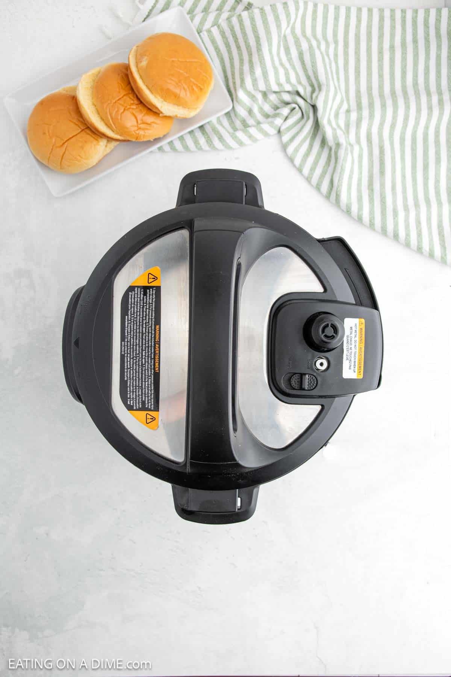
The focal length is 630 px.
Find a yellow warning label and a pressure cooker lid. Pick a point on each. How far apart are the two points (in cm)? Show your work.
Yellow warning label: at (141, 348), depth ~ 59.4 cm
Pressure cooker lid: at (222, 343), depth ~ 55.8 cm
Offset across the image ~ 7.7 cm
Depth offset = 59.4 - 55.8 = 3.6 cm
Straight-line distance = sqrt(offset across the image**2 + depth offset**2) = sqrt(7.7**2 + 3.6**2) = 8.5 cm
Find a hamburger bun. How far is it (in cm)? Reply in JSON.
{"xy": [117, 106], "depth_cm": 69.5}
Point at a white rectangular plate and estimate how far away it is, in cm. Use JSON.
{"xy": [100, 57], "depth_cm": 77.9}
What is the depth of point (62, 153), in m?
0.718
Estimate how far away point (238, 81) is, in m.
0.765
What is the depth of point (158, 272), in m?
0.597
